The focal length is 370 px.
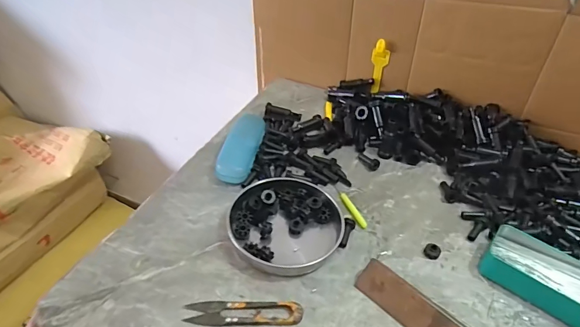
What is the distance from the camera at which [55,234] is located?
1.108 metres

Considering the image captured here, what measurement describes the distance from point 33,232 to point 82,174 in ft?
0.651

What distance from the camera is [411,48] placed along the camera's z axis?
69.4 cm

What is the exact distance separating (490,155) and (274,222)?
37.0 centimetres

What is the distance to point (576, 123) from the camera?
2.146 feet

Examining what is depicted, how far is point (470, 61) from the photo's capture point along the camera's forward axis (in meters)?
0.670

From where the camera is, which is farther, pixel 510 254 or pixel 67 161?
pixel 67 161

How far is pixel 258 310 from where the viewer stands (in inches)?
15.32

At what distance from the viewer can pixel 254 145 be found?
0.581 meters

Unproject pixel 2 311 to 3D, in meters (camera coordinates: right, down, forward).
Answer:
(-0.778, 0.400, 1.017)

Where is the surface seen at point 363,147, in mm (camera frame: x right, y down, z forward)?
(124, -26, 628)

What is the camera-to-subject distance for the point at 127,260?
1.398 feet

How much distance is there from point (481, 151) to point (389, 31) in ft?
0.889

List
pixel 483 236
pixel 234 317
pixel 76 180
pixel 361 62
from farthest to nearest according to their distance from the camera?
pixel 76 180 → pixel 361 62 → pixel 483 236 → pixel 234 317

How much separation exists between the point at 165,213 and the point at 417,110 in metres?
0.462

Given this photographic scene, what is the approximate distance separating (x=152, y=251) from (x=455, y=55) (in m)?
0.596

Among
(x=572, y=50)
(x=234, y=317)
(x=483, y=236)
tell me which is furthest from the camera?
(x=572, y=50)

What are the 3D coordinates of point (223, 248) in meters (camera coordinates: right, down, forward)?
(-0.081, 0.102, 0.454)

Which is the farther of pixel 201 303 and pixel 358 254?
pixel 358 254

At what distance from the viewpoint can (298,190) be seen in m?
0.513

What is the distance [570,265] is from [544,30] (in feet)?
1.193

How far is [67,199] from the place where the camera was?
3.602 feet
